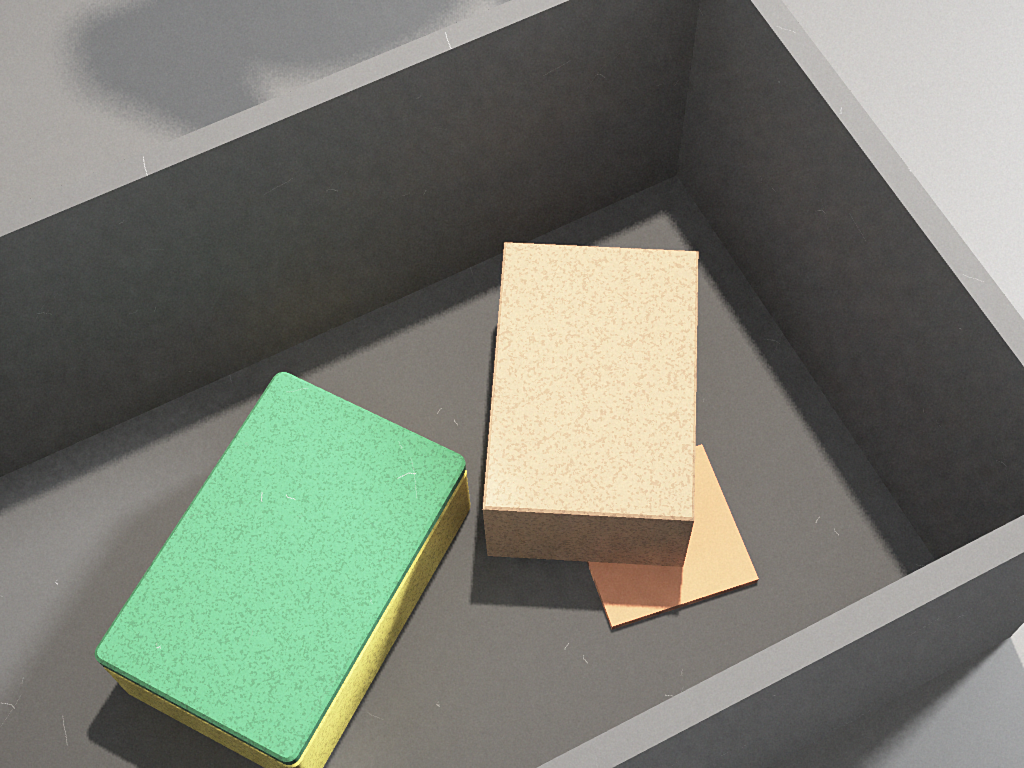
Q1. What distance separates the sponge at pixel (x=289, y=576) from the camera?
A1. It's roughly 43.7 cm from the lens.

Q2. Say how far the sponge at pixel (x=289, y=576) is from the point at (x=561, y=354).
A2. Roughly 10.4 cm.

Q3. Need the farther of the point at (x=712, y=709) and the point at (x=978, y=477) from the camera.
A3. The point at (x=978, y=477) is further.

Q4. Depth of the box at pixel (x=593, y=405) from the viewer?
A4. About 45.1 cm from the camera.

